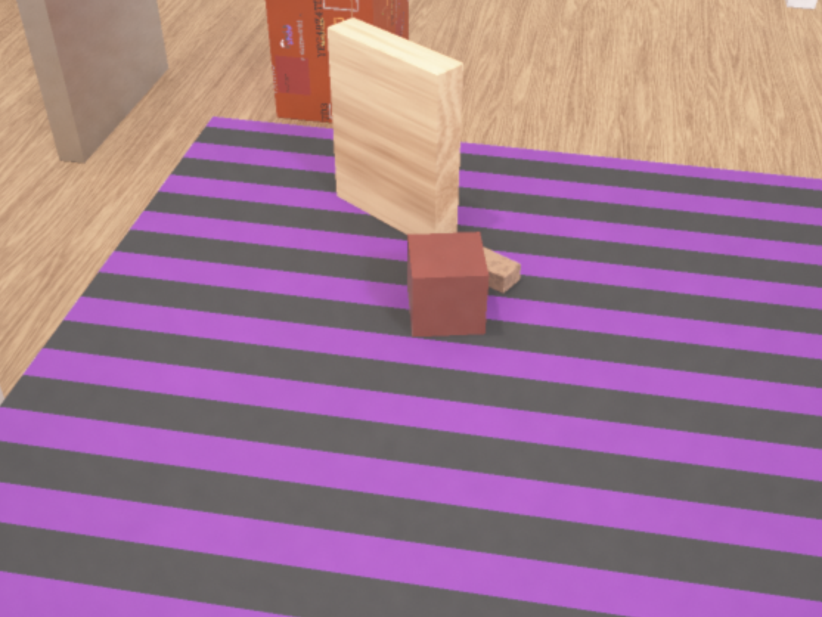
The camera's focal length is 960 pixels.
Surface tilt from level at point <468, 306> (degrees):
90
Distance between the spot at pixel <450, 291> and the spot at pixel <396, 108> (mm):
124
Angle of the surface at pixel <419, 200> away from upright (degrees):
0
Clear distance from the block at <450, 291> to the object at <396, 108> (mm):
42
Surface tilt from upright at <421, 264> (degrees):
90
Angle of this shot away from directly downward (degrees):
51
